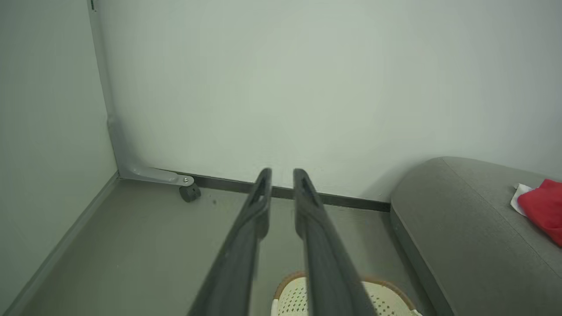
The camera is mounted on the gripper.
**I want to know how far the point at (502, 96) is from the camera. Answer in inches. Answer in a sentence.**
The depth of the point at (502, 96) is 23.0 in.

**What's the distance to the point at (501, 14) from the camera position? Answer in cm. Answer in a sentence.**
In this image, the depth of the point at (501, 14) is roughly 46.0 cm.

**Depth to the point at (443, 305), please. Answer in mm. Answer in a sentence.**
Along the camera's viewing axis, the point at (443, 305) is 506 mm out.

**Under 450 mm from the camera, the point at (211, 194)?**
no

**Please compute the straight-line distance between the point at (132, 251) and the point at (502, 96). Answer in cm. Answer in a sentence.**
A straight line from the point at (132, 251) to the point at (502, 96) would be 110.2 cm long.

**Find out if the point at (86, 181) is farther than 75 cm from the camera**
no

